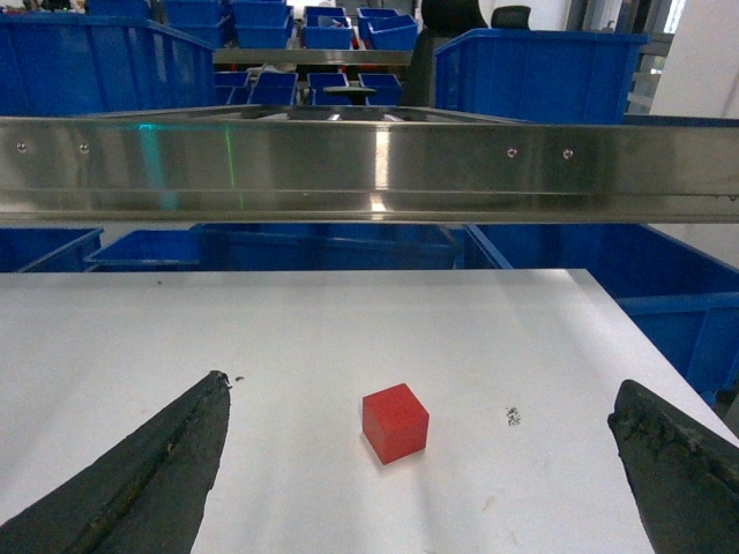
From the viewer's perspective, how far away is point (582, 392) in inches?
15.23

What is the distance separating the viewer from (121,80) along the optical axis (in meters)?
0.86

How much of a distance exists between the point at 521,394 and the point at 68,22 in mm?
950

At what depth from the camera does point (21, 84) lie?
2.798 feet

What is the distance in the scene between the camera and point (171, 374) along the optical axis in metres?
0.40

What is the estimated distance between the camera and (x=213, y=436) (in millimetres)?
91

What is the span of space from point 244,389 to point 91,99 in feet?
2.60

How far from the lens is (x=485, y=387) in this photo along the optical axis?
0.39m

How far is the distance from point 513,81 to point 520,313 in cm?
58.8

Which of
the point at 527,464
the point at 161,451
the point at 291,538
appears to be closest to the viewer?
the point at 161,451

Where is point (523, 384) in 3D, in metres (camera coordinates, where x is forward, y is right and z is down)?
(0.393, 0.124, 0.084)

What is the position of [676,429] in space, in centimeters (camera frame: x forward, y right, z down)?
(8.2, 5.3, 2.6)

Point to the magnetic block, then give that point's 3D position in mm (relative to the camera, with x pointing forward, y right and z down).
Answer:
(396, 421), at (313, 12, 92)

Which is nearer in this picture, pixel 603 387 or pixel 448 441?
pixel 448 441

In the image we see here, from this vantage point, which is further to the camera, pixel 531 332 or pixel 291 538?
pixel 531 332

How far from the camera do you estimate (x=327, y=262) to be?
2.740ft

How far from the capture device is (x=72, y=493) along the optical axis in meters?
0.07

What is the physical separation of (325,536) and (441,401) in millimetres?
139
